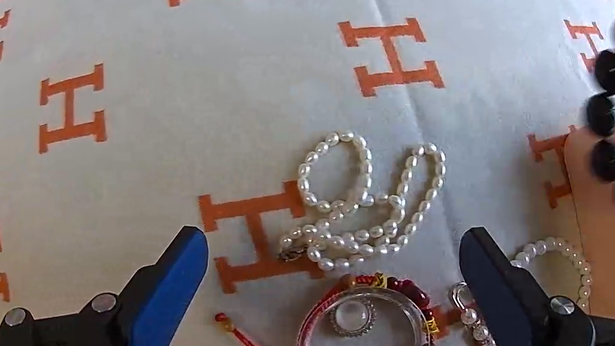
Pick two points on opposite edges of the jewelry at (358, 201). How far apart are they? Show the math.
Actual size ≈ 5.9 cm
Edge pixels: (298, 187), (423, 218)
Apparent size = √((423 − 298)² + (218 − 187)²) = 129 px
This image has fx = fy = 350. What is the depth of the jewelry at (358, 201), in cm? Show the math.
Distance = focal length × actual size / apparent size = 350 × 5.9 / 129 = 16.0 cm
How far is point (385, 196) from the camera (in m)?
0.154
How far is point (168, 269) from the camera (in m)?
0.087
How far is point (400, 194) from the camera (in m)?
0.156
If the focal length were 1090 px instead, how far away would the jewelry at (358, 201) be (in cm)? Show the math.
Distance = focal length × actual size / apparent size = 1090 × 5.9 / 129 = 49.9 cm
